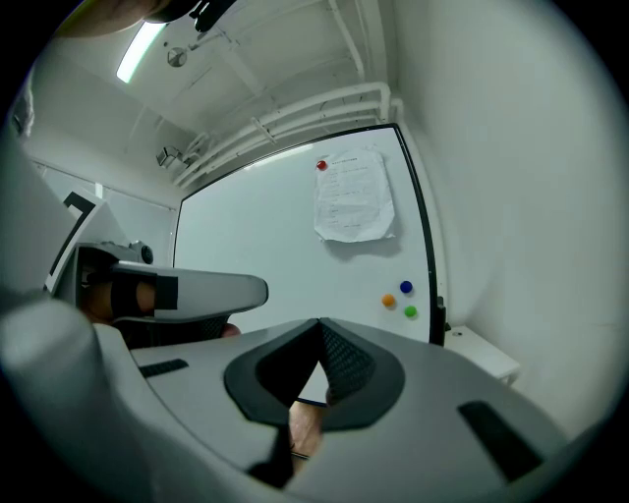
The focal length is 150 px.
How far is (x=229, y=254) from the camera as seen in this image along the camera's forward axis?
0.506 metres

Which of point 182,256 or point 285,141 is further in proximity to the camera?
point 285,141

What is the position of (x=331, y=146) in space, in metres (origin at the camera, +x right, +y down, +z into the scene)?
(0.048, -0.333, 0.430)

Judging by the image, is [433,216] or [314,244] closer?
[314,244]

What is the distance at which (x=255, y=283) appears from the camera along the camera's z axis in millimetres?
104

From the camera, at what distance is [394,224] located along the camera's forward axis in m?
0.348

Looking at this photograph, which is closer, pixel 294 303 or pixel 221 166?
pixel 294 303

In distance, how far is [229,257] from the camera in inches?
19.91

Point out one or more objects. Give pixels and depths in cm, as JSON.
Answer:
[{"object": "red magnet", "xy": [321, 165], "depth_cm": 42.6}]

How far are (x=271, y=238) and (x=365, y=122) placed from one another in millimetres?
1666

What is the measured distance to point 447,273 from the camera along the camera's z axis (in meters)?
0.889

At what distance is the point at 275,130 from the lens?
1.340 meters

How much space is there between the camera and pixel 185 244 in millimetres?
632

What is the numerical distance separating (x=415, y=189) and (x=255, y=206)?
50.4 cm

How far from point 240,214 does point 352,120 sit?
1.556 meters

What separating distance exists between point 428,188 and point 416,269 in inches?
42.09

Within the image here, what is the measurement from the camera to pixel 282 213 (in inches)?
17.77

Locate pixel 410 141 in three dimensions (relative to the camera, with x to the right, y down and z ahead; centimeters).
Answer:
(84.9, -96.9, 104.7)
